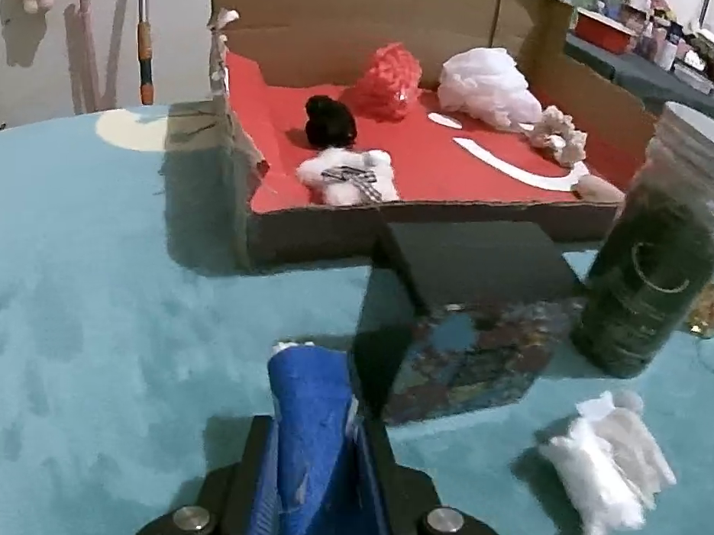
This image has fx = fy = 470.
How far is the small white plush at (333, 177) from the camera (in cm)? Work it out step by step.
Actual size ~ 5.7 cm
Opposite edges: (297, 177), (393, 177)
Size in the image = 393 - 297 = 96 px
Depth = focal length * actual size / size in the image = 470 * 5.7 / 96 = 27.9 cm
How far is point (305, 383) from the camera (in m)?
0.125
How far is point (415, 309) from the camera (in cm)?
12.8
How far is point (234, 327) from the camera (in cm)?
19.9
